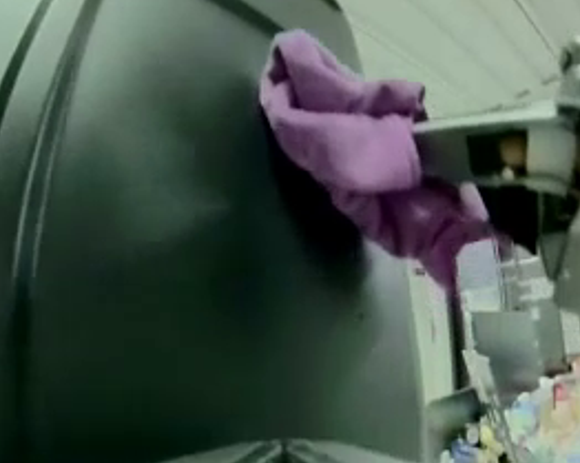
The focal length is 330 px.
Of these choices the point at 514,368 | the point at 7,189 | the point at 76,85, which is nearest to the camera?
the point at 7,189

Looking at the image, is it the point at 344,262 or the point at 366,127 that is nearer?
the point at 366,127

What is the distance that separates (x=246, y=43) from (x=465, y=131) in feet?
0.47

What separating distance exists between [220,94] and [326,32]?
0.19 meters

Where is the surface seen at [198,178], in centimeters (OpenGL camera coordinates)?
(-4.1, 2.4, -14.8)

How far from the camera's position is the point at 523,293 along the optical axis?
11.412ft

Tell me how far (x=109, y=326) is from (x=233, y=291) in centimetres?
5.7

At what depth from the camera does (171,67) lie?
0.15 m

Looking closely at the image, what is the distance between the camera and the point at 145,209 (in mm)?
124

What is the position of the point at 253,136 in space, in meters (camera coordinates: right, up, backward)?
(-0.020, 0.053, -0.184)

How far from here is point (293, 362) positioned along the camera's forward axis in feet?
0.52

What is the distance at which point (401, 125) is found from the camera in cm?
17.7

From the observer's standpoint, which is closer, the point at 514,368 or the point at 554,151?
the point at 554,151

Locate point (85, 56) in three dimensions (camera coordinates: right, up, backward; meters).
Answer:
(-0.083, 0.075, -0.120)

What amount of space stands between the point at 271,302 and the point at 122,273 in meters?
0.07

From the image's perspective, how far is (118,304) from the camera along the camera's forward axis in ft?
0.34

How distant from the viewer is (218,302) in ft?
0.45

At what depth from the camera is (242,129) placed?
0.18m

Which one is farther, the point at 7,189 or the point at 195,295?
the point at 195,295

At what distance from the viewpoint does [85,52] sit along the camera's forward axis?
0.12m

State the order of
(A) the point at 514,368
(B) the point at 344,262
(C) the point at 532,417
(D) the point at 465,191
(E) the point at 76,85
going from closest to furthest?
1. (E) the point at 76,85
2. (D) the point at 465,191
3. (B) the point at 344,262
4. (C) the point at 532,417
5. (A) the point at 514,368

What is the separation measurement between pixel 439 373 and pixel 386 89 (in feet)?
11.21

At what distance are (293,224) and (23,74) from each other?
0.472 ft
